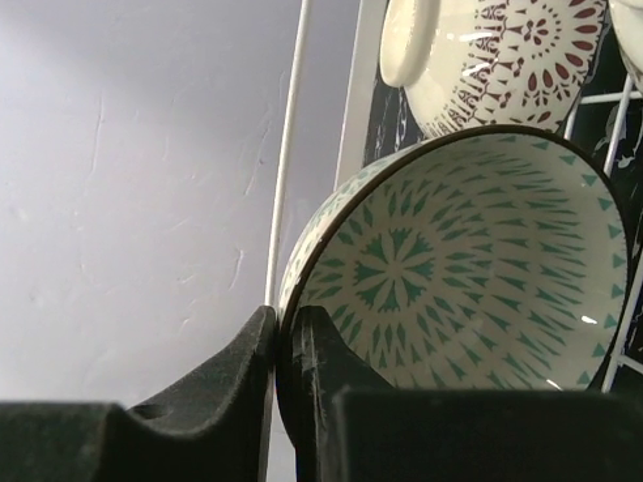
Who is nearer to the camera, the point at <578, 71> or the point at <25, 76>?
point at <578, 71>
Nearer to camera: the point at <158, 200>, or the point at <361, 316>?
point at <361, 316>
What's the distance from my viewpoint to the point at <503, 224> (cm)? Just the number.
19.3
